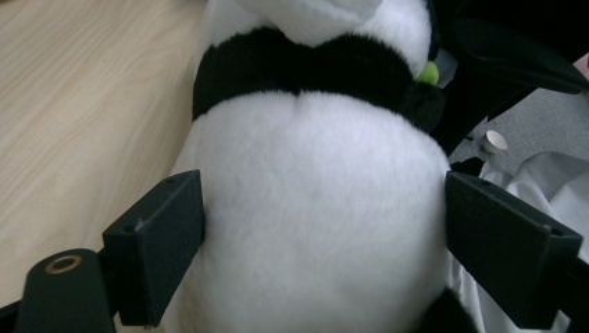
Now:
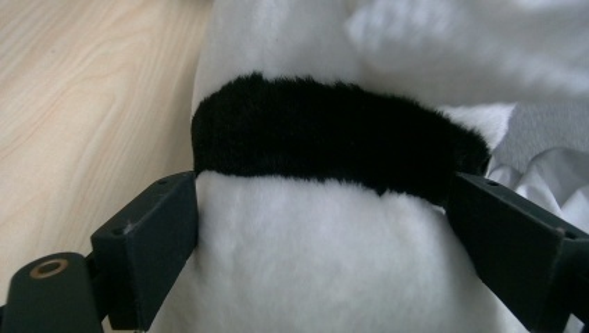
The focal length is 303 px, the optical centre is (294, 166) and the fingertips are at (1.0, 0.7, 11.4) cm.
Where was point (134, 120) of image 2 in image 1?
[170, 115]
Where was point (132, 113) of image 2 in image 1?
[169, 109]
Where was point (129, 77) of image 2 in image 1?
[166, 80]
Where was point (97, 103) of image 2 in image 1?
[140, 101]
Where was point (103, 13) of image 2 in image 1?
[143, 30]
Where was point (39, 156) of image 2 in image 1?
[95, 142]
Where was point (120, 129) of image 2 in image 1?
[159, 122]
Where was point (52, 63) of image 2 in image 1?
[103, 69]
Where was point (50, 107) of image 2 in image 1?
[102, 104]
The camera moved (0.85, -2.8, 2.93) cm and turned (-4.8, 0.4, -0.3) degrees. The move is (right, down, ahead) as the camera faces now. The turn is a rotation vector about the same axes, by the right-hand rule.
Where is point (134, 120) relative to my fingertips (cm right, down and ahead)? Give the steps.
Same point in image 1: (170, 115)
Lens distortion: small
Corrected for the turn = (170, 115) rotated by (4.8, -0.4, 0.3) degrees = (166, 88)
Disparity in x = 166 - 134 = 32 px
Pixels from centre = 166 - 294 = -128 px
Depth = (focal length * move right - pixels from centre * move ahead) / disparity = (303 * 0.85 - (-128) * 2.93) / 32 = (257.55 - (-375.04)) / 32 = 632.59 / 32 = 19.8 cm
Right of the camera ~ -10.6 cm
Down from the camera ~ -3.1 cm
Offset = (right, down, depth) - fingertips = (-10.6, -3.1, 19.8) - (1.0, 0.7, 11.4) = (-11.6, -3.8, 8.4) cm
Between the fingers? no
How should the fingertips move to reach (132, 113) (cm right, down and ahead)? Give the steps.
Same point in image 1: (169, 109)
Lens distortion: small
Corrected for the turn = (169, 109) rotated by (4.8, -0.4, 0.3) degrees = (164, 81)
Disparity in x = 164 - 132 = 32 px
Pixels from centre = 164 - 294 = -130 px
Depth = (focal length * move right - pixels from centre * move ahead) / disparity = (303 * 0.85 - (-130) * 2.93) / 32 = (257.55 - (-380.9)) / 32 = 638.45 / 32 = 20.0 cm
Right of the camera = (x - centre x) * depth / focal length = (132 - 294) * 20.0 / 303 = -10.7 cm
Down from the camera = (y - centre y) * depth / focal length = (113 - 166) * 20.0 / 303 = -3.5 cm
Offset = (right, down, depth) - fingertips = (-10.7, -3.5, 20.0) - (1.0, 0.7, 11.4) = (-11.7, -4.2, 8.6) cm
Between the fingers? no
